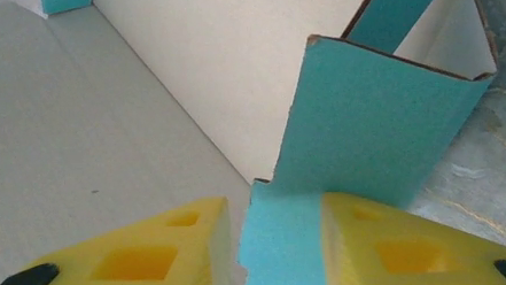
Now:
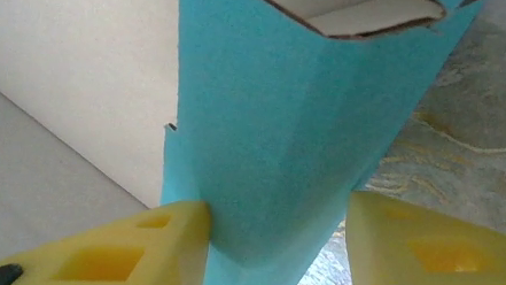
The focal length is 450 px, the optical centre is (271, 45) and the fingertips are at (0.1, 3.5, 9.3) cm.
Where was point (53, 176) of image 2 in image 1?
[171, 130]
